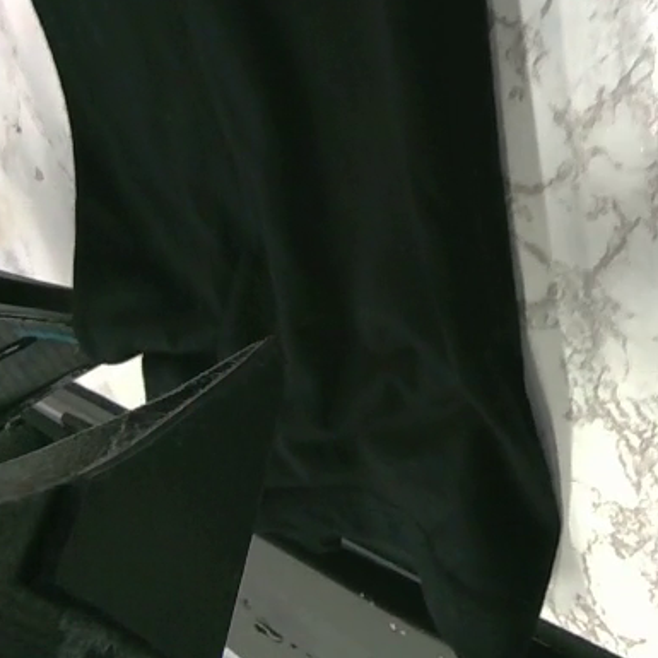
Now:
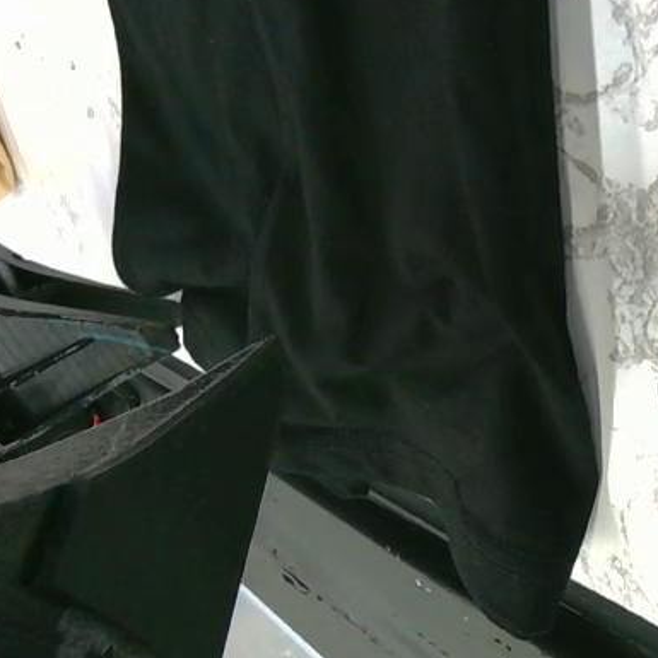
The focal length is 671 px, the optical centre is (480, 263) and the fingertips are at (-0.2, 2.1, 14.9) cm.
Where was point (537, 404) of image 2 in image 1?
[501, 461]
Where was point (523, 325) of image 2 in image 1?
[483, 392]
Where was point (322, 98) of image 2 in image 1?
[285, 181]
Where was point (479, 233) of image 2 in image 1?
[441, 309]
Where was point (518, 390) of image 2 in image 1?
[482, 450]
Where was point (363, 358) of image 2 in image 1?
[332, 423]
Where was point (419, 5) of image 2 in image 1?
[376, 101]
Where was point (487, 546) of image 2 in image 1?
[460, 596]
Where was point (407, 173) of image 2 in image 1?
[370, 251]
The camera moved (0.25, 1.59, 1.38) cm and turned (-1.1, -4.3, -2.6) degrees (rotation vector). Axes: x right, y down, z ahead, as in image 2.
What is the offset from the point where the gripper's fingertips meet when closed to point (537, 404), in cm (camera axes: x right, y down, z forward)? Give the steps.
Match in image 1: (501, 461)
Lens distortion: small
With the camera's turn undone = (501, 461) rotated by (1.1, 4.3, 2.6) degrees = (543, 450)
Shift in y = 450 − 404 = 46 px
Pixels from centre = 450 − 263 = 187 px
Depth = (focal length × move down − pixels from centre × move ahead) / shift = (671 × 1.59 − 187 × 1.38) / 46 = (1066.89 − 258.06) / 46 = 808.83 / 46 = 17.6 cm
Right of the camera = (x − centre x) × depth / focal length = (537 − 480) × 17.6 / 671 = 1.5 cm
Down from the camera = (y − centre y) × depth / focal length = (404 − 263) × 17.6 / 671 = 3.7 cm
Offset = (right, down, depth) − fingertips = (1.5, 3.7, 17.6) − (-0.2, 2.1, 14.9) = (1.7, 1.6, 2.7) cm
Would closing now pinch that exact spot? no
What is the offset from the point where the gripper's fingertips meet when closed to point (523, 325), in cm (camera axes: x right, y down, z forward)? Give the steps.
Match in image 1: (483, 392)
Lens distortion: small
With the camera's turn undone = (483, 392) rotated by (1.1, 4.3, 2.6) degrees = (528, 380)
Shift in y = 380 − 325 = 55 px
Pixels from centre = 380 − 263 = 117 px
Depth = (focal length × move down − pixels from centre × move ahead) / shift = (671 × 1.59 − 117 × 1.38) / 55 = (1066.89 − 161.46) / 55 = 905.43 / 55 = 16.5 cm
Right of the camera = (x − centre x) × depth / focal length = (523 − 480) × 16.5 / 671 = 1.1 cm
Down from the camera = (y − centre y) × depth / focal length = (325 − 263) × 16.5 / 671 = 1.5 cm
Offset = (right, down, depth) − fingertips = (1.1, 1.5, 16.5) − (-0.2, 2.1, 14.9) = (1.3, -0.6, 1.6) cm
Would closing now pinch that exact spot? maybe
